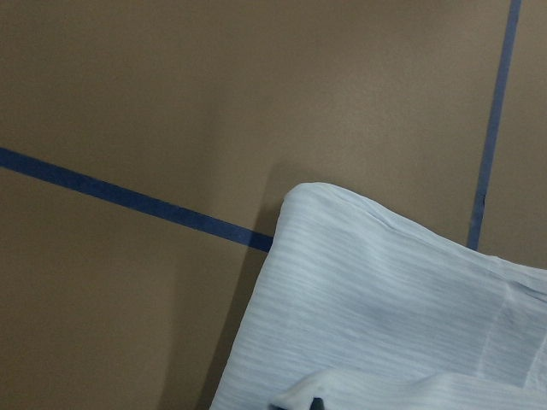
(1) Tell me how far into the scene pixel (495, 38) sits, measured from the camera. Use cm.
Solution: 31.3 cm
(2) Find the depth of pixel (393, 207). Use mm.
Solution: 270 mm
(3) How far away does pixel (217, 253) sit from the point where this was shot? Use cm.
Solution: 23.5 cm
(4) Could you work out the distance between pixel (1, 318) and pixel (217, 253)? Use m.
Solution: 0.115 m
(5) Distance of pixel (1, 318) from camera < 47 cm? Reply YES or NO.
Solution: YES
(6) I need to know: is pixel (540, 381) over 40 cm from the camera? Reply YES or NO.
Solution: NO
